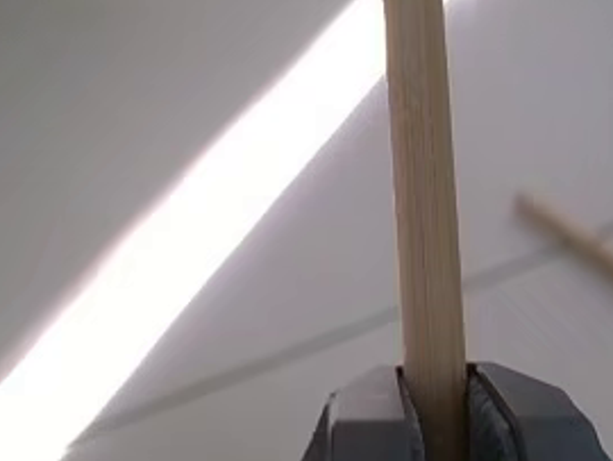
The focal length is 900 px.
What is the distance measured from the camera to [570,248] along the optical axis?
0.723 ft

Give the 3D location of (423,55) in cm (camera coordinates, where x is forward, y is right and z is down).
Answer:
(10.3, 1.3, -2.0)

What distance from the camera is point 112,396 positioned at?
0.627 feet

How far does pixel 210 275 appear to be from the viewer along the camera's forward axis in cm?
21.4

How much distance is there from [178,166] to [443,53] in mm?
143

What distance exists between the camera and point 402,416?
0.080 meters

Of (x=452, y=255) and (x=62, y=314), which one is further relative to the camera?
(x=62, y=314)

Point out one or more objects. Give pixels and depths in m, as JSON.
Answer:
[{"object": "wooden chopstick", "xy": [416, 164], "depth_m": 0.101}]

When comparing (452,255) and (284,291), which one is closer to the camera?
(452,255)

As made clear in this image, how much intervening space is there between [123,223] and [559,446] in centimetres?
16.6

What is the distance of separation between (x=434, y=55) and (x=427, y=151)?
11mm

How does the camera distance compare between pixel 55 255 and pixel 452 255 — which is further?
pixel 55 255

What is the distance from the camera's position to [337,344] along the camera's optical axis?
20.1 centimetres

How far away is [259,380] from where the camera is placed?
19.4 centimetres

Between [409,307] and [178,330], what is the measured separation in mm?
113

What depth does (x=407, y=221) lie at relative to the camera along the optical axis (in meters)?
0.100

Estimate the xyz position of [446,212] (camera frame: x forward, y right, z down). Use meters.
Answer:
(0.099, 0.015, -0.002)

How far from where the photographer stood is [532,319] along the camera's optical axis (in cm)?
20.5
